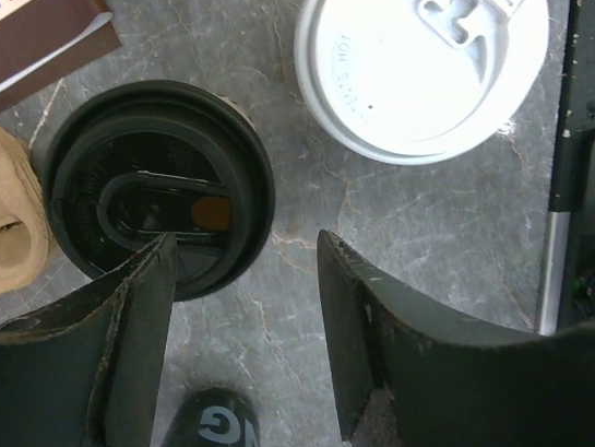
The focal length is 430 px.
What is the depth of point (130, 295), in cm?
9.2
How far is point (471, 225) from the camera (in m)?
0.272
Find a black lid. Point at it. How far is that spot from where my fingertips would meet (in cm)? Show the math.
Where the fingertips would meet: pixel (247, 243), depth: about 14.9 cm
Black lid: pixel (154, 157), depth: about 14.7 cm
Forward = object depth - fingertip depth = 14.7 - 14.9 = -0.2 cm
Right of the fingertips: about -3.2 cm
Down from the fingertips: about -2.9 cm
Distance = sqrt(forward^2 + right^2 + down^2) = sqrt((-0.2)^2 + (-3.2)^2 + (-2.9)^2) = 4.3 cm
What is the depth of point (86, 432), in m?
0.071
